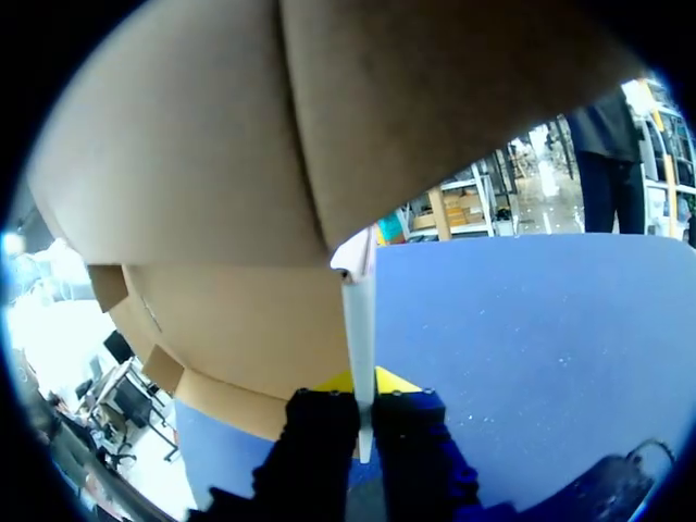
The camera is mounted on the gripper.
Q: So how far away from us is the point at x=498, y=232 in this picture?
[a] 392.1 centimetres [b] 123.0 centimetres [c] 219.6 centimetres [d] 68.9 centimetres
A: [c]
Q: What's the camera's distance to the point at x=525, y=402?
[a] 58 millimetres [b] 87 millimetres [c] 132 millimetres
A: [c]
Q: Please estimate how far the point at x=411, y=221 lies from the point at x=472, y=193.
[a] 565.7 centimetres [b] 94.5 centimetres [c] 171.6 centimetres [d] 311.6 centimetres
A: [b]
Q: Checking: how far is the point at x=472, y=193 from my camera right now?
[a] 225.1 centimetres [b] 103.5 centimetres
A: [a]
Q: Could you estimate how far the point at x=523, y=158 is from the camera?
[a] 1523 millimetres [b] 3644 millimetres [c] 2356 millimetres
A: [b]
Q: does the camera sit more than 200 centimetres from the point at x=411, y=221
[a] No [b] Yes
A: [b]
